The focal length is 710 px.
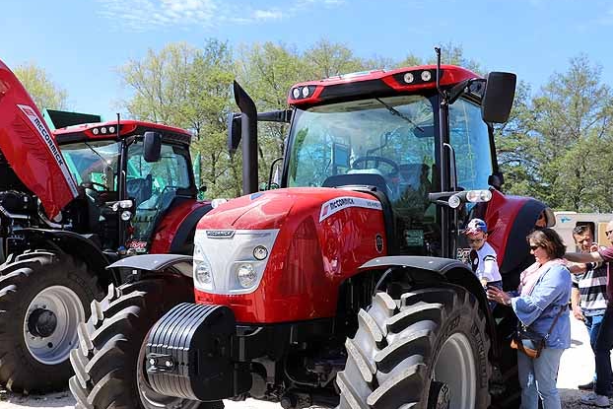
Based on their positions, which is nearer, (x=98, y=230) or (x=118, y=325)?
(x=118, y=325)

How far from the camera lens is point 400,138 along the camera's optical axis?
5280 millimetres

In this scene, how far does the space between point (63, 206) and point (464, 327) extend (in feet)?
17.0

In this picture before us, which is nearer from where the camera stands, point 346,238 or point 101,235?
point 346,238

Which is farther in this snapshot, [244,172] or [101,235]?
[101,235]

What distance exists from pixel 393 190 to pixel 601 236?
55.1 feet

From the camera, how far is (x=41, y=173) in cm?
748

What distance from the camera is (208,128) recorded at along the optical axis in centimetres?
3231

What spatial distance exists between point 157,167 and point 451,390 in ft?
18.4

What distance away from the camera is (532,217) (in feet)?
20.6

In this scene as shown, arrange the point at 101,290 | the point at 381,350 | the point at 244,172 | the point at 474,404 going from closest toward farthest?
the point at 381,350, the point at 474,404, the point at 244,172, the point at 101,290

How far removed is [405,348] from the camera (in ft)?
11.8

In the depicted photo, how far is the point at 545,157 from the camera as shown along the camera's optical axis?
3591 centimetres

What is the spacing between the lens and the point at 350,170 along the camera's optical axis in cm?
527

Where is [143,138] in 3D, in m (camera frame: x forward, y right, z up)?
(8.47, -1.96, 0.79)

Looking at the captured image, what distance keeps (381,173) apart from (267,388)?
70.8 inches

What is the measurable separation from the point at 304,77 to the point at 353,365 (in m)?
28.8

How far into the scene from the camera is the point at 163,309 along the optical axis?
15.4 ft

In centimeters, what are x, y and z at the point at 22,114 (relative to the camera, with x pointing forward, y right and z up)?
(724, -295, 93)

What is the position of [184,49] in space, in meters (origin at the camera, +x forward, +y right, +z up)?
(34.29, -5.87, 7.42)

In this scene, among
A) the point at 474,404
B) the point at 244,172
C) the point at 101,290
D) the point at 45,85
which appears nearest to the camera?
the point at 474,404

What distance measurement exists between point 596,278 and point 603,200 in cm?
3008

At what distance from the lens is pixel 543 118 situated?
36675mm
